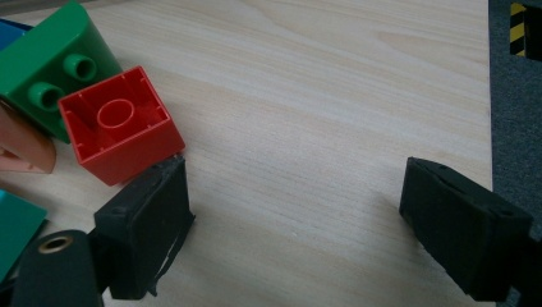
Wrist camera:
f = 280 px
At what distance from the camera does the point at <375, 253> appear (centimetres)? Approx. 10 centimetres.
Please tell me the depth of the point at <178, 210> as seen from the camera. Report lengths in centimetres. Approx. 8 centimetres.
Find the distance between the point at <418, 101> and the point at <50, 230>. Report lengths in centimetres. Approx. 16 centimetres.
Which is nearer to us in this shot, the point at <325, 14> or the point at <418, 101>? The point at <418, 101>.
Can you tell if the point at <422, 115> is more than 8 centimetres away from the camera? Yep.
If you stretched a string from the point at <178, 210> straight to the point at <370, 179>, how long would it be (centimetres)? Approx. 7 centimetres.
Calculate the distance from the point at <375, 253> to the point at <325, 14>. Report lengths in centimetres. Approx. 13 centimetres.
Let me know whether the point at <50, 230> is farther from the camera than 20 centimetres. Nope.
